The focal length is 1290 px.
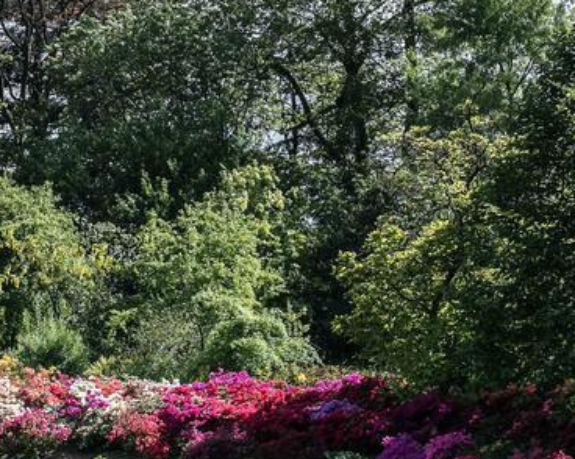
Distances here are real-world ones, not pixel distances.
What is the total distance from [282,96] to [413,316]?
16.9 meters

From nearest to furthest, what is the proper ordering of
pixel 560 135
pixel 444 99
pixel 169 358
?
pixel 560 135 → pixel 169 358 → pixel 444 99

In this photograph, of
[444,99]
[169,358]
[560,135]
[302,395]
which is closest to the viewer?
[560,135]

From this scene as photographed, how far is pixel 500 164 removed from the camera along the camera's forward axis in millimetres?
14923

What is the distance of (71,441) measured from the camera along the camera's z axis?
61.0 ft

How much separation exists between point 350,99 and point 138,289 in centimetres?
842

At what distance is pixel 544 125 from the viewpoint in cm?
1464

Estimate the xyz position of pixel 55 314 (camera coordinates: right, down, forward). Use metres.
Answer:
(-4.77, 1.75, 26.38)

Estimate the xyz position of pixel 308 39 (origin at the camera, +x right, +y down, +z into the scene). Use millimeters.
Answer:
(521, -4724, 32161)

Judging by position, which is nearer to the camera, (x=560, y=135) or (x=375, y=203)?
(x=560, y=135)

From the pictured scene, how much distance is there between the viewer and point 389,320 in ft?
58.4

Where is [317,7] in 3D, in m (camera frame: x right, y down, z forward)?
(0.76, -5.56, 32.28)

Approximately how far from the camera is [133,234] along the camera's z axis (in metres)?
29.9

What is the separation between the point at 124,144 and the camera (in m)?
31.5

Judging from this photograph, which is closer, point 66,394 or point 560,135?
point 560,135

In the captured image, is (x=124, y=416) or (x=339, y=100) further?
(x=339, y=100)

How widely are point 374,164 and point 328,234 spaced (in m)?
2.21

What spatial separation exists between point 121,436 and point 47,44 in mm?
19978

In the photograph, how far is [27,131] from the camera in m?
34.0

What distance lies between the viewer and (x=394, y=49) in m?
32.4

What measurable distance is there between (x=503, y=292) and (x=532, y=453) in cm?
188

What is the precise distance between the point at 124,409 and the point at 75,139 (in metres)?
15.0

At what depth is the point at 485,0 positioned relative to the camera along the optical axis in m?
30.1
